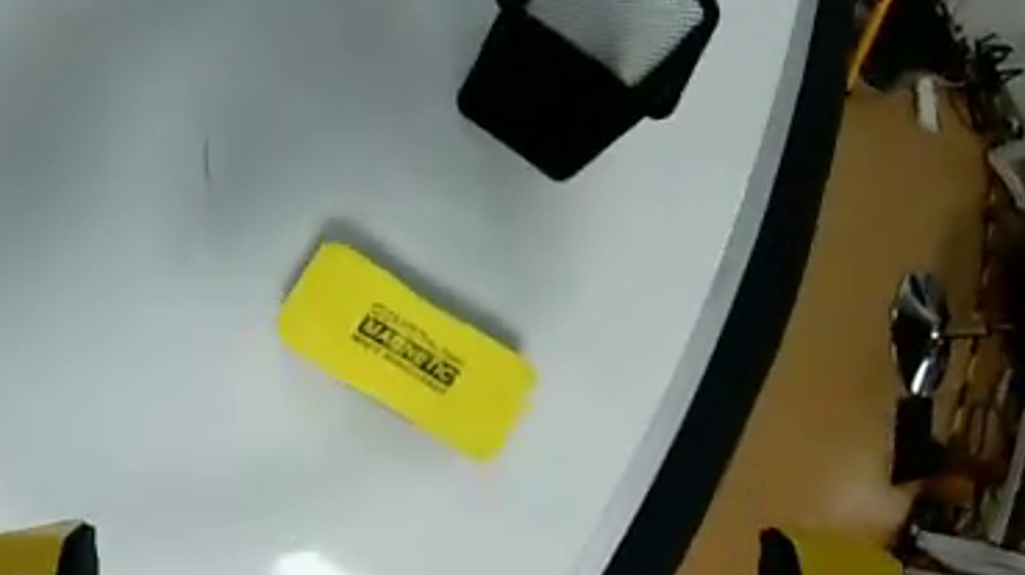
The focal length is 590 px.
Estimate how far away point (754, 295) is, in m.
0.307
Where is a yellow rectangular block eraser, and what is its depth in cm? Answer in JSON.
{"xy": [348, 318], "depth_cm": 24.0}
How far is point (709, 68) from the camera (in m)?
0.319
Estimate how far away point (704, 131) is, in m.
0.311
